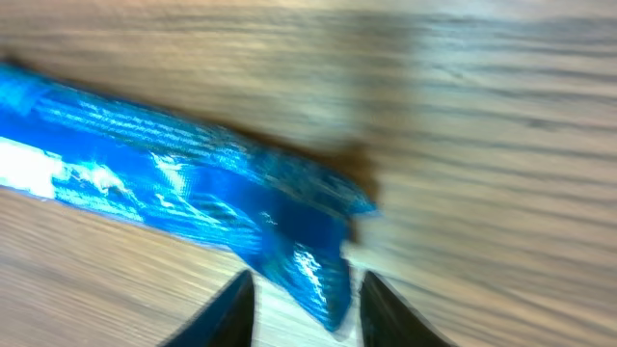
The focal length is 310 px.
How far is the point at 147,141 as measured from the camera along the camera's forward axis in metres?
0.117

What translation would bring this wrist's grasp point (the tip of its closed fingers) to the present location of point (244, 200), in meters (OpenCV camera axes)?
(-0.021, -0.025, 0.013)

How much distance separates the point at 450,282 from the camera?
0.133 meters

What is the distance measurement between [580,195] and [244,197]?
0.122 m

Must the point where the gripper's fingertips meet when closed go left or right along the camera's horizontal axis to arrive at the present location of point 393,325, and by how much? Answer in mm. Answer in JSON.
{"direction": "right", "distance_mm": 18}

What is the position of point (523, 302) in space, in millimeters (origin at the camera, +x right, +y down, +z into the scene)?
(91, 54, 129)

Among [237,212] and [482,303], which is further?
[482,303]

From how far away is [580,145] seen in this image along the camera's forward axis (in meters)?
0.108

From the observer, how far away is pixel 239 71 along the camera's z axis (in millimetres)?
126

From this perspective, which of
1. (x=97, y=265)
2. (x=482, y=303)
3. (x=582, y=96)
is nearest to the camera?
(x=582, y=96)

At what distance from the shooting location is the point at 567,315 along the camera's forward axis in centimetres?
12.7

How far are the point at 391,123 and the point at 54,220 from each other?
0.184 meters

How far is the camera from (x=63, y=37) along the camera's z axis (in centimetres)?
13.8

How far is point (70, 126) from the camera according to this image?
0.119 metres

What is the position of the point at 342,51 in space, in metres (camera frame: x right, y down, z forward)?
(0.014, -0.045, 0.116)

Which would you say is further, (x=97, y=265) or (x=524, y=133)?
(x=97, y=265)

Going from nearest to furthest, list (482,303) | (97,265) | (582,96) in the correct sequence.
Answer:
(582,96) < (482,303) < (97,265)

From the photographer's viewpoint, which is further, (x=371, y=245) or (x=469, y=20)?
(x=371, y=245)

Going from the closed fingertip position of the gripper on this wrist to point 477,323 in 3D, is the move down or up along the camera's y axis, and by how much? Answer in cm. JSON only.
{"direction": "down", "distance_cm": 3.2}

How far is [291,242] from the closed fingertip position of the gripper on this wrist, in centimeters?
1.5

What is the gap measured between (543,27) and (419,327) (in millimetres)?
103

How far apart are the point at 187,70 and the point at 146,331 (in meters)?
0.151

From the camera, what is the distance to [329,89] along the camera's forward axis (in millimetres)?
121

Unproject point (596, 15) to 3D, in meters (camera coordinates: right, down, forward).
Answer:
(0.091, -0.049, 0.098)

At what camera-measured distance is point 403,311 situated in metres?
0.067

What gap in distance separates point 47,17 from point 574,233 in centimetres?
23.5

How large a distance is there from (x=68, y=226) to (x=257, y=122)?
12.7cm
